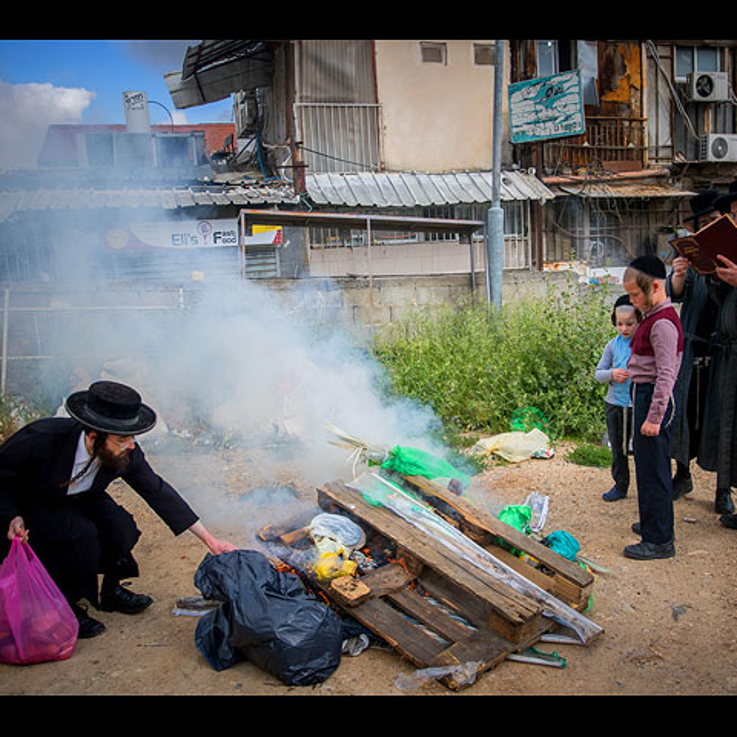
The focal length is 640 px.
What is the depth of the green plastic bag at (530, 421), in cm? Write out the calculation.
Edges: (509, 421), (547, 421)
True size ≈ 39.6 cm
Apparent size = 547 - 509 = 38 px
Distance = focal length · true size / apparent size = 640 · 39.6 / 38 = 666.9 cm
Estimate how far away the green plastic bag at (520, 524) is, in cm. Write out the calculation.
Edges: (514, 504), (518, 556)
True size ≈ 35.8 cm
Apparent size = √((518 - 514)² + (556 - 504)²) = 52 px
Distance = focal length · true size / apparent size = 640 · 35.8 / 52 = 440.6 cm
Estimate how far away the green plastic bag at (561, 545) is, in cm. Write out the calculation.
Edges: (543, 537), (577, 559)
True size ≈ 25.1 cm
Apparent size = √((577 - 543)² + (559 - 537)²) = 40 px
Distance = focal length · true size / apparent size = 640 · 25.1 / 40 = 401.6 cm
